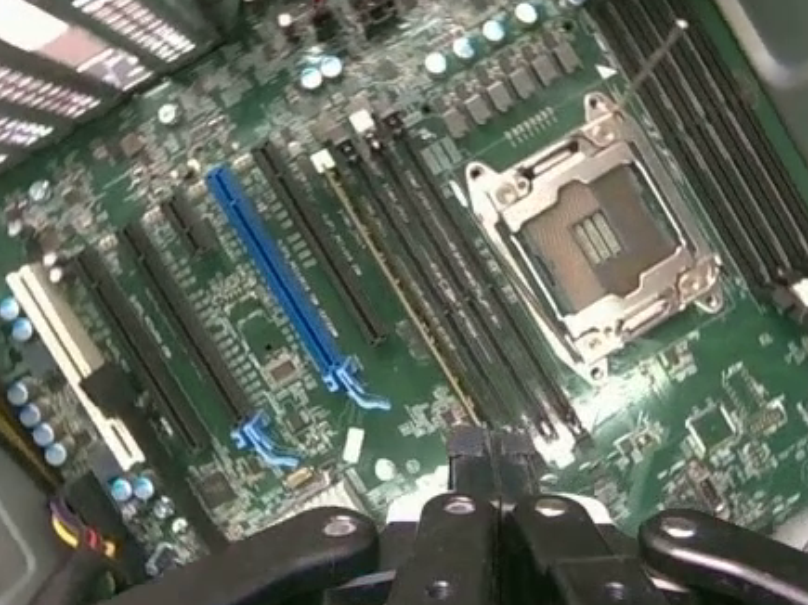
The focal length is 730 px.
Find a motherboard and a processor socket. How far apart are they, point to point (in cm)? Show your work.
Motherboard: pixel (480, 179), depth ≈ 29.3 cm
Processor socket: pixel (587, 218), depth ≈ 29.4 cm
Gap in the image plane ≈ 4.6 cm
Depth gap = 29.4 - 29.3 = 0.1 cm
Straight-line distance = sqrt(gap in the image plane^2 + depth gap^2) = sqrt(4.6^2 + 0.1^2) = 4.6 cm
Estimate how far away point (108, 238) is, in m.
0.286
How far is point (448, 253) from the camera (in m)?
0.290
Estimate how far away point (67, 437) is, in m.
0.284
